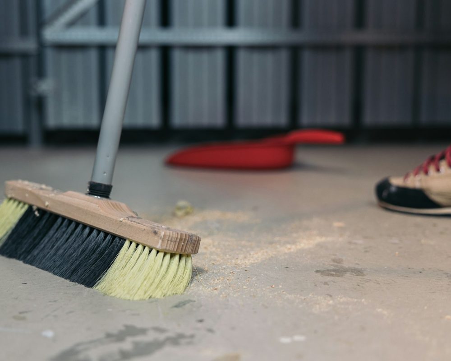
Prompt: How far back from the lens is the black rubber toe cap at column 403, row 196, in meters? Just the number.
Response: 1.179

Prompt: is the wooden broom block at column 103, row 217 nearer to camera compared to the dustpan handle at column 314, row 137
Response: yes

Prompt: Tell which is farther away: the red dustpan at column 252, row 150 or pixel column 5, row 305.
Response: red dustpan at column 252, row 150

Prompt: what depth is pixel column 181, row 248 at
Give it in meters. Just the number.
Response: 0.837

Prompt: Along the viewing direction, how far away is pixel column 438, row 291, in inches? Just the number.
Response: 33.4

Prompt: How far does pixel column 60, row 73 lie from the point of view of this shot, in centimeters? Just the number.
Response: 228.7

